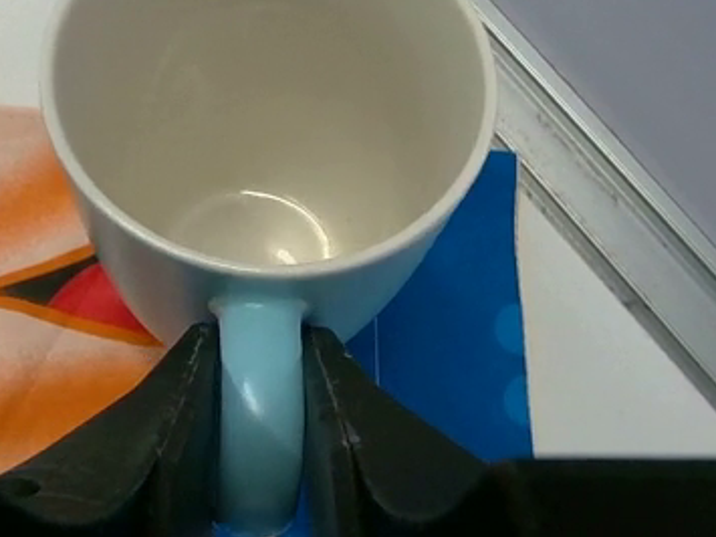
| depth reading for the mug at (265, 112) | 19 centimeters |
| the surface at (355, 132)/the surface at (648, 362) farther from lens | the surface at (648, 362) |
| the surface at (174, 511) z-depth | 7 centimeters |
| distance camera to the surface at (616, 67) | 26 centimeters |
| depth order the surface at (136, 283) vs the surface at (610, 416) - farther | the surface at (610, 416) |
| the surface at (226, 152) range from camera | 19 centimeters |
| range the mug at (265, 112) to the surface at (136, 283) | 6 centimeters |
